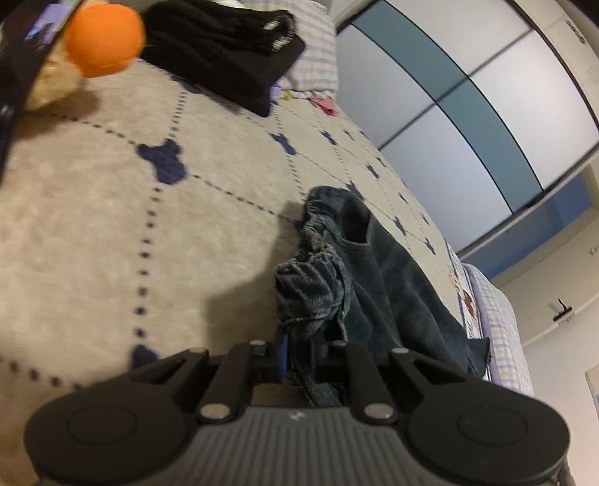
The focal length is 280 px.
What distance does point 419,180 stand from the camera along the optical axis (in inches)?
62.60

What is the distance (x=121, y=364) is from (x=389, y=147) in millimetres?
1782

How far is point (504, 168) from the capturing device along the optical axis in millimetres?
1325

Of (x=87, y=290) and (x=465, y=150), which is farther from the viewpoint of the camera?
(x=465, y=150)

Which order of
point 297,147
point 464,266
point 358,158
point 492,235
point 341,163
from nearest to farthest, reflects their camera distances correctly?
point 297,147 → point 341,163 → point 358,158 → point 464,266 → point 492,235

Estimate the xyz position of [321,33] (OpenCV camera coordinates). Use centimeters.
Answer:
(7.7, -74.0, 66.6)

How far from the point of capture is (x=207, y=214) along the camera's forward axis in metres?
0.25

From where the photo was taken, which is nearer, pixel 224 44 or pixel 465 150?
pixel 224 44

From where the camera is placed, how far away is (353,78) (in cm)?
145.6

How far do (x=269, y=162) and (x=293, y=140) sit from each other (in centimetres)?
16.9

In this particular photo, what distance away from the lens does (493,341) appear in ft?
2.68

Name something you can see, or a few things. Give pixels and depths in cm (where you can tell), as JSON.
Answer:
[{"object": "black folded garment", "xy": [232, 49], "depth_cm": 32.8}, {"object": "orange plush toy", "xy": [101, 37]}, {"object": "cream blanket", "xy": [112, 232], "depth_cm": 16.8}, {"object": "bunched elastic waistband", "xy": [311, 288]}]

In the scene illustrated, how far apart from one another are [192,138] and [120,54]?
0.15 metres

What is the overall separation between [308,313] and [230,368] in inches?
2.61

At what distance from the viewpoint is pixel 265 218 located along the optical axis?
307 mm

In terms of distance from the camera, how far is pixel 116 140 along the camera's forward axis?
0.20 meters

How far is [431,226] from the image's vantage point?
113.4 cm

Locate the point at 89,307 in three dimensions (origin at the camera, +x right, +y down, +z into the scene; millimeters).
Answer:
(-124, 26, 132)
